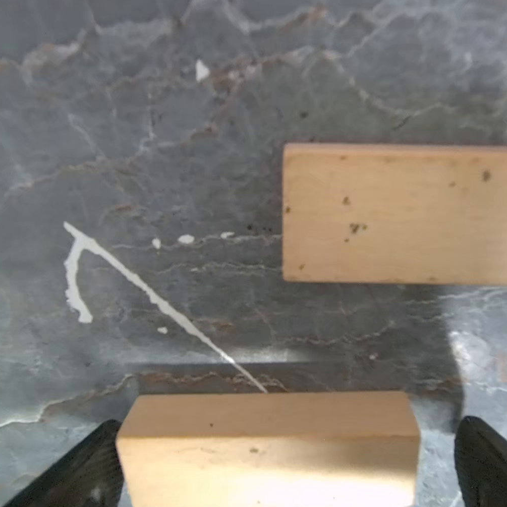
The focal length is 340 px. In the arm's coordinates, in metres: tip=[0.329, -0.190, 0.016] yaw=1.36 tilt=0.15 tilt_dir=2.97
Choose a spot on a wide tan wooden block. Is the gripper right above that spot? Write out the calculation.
Wide tan wooden block: pixel (210, 451)
Spot straight below the gripper: (288, 445)
Offset right in the picture ≈ -0.019 m
Offset up in the picture ≈ 0.008 m
Picture right, in the arm's axes = (cos(yaw), sin(yaw)) = (cos(1.36), sin(1.36)) = (0.209, 0.978)
Picture up, in the arm's axes = (-sin(yaw), cos(yaw)) = (-0.978, 0.209)
Move = offset right * picture right + offset up * picture up = -0.019 * (0.209, 0.978) + 0.008 * (-0.978, 0.209) = (-0.012, -0.017) m
Target = tip + move = (0.329, -0.190) + (-0.012, -0.017) = (0.317, -0.207) m
Length of the move = sqrt((-0.012)^2 + (-0.017)^2) = 0.021 m
Lined up (within 0.02 m)? 0.021 >= 0.02, so no
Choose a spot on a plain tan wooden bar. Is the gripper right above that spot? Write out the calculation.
Plain tan wooden bar: pixel (391, 213)
Spot straight below the gripper: (288, 445)
Offset right in the picture ≈ 0.020 m
Offset up in the picture ≈ 0.064 m
Picture right, in the arm's axes = (cos(yaw), sin(yaw)) = (cos(1.36), sin(1.36)) = (0.209, 0.978)
Picture up, in the arm's axes = (-sin(yaw), cos(yaw)) = (-0.978, 0.209)
Move = offset right * picture right + offset up * picture up = 0.020 * (0.209, 0.978) + 0.064 * (-0.978, 0.209) = (-0.058, 0.033) m
Target = tip + move = (0.329, -0.190) + (-0.058, 0.033) = (0.271, -0.157) m
Length of the move = sqrt((-0.058)^2 + 0.033^2) = 0.067 m
Lined up (within 0.02 m)? 0.067 >= 0.02, so no
